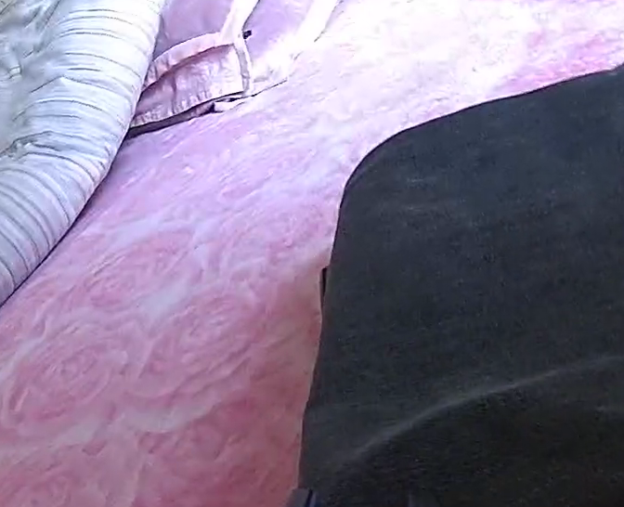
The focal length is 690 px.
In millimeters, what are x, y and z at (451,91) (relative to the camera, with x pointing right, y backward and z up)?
(98, -484, 118)

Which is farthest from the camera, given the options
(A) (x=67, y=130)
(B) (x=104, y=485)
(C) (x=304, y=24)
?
(C) (x=304, y=24)

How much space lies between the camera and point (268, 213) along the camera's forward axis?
455mm

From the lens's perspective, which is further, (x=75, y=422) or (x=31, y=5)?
(x=31, y=5)

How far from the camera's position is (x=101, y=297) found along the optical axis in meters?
0.477

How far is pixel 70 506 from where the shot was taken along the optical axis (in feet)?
0.939

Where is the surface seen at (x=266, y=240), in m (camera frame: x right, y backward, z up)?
(-0.027, -0.417, 0.008)

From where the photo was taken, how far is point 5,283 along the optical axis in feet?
1.904

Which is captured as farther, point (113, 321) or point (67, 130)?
point (67, 130)

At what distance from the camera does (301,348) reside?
11.77 inches

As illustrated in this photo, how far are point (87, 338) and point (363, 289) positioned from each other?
0.267 m

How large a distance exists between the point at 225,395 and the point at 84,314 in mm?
208

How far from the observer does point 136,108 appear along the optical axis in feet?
2.668

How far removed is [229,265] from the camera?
41.5 cm

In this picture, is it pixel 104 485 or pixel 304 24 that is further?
pixel 304 24

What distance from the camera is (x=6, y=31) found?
0.918m

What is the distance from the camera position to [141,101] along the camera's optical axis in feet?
2.666

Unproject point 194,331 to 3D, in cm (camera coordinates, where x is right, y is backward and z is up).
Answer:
(-6.3, -36.5, -4.0)

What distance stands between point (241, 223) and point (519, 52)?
0.245m

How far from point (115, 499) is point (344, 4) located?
85.8cm

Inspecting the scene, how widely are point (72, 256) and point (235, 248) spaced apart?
22.6 centimetres

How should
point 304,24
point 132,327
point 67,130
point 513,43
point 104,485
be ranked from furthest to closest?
point 304,24 > point 67,130 > point 513,43 > point 132,327 > point 104,485

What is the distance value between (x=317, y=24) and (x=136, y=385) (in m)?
0.656
